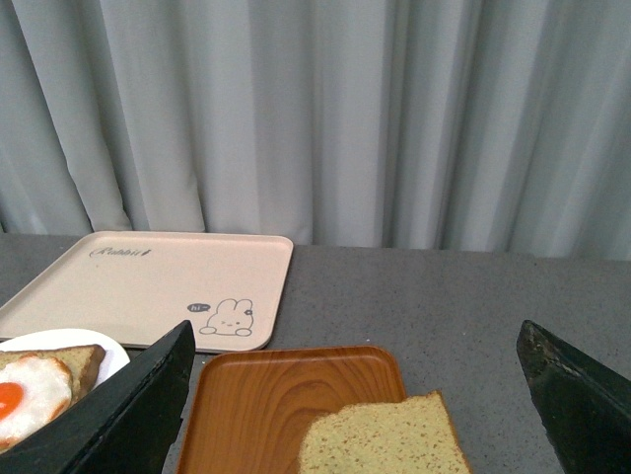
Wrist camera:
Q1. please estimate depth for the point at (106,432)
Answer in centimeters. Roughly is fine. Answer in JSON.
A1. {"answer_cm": 6}

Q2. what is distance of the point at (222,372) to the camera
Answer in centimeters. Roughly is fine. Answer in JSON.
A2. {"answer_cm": 44}

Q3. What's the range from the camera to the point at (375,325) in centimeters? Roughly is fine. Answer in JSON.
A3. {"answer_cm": 51}

